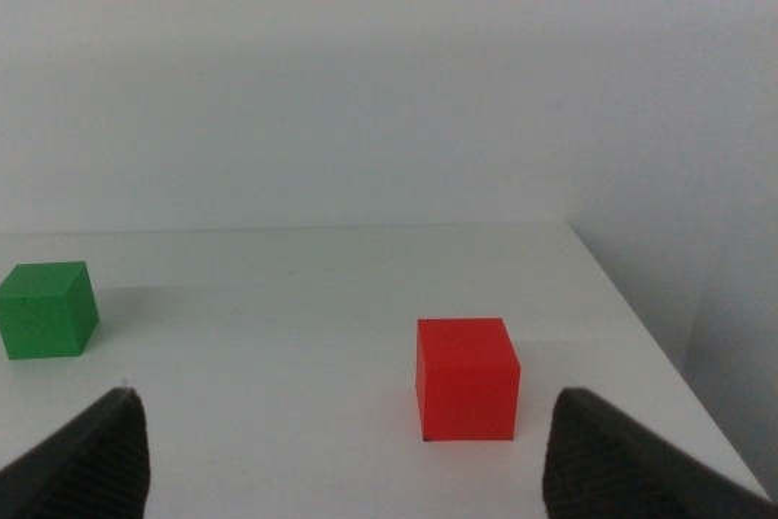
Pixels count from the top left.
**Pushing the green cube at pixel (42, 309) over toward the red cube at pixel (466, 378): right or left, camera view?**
right

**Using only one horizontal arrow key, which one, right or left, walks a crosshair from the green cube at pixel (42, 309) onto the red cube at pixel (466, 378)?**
right

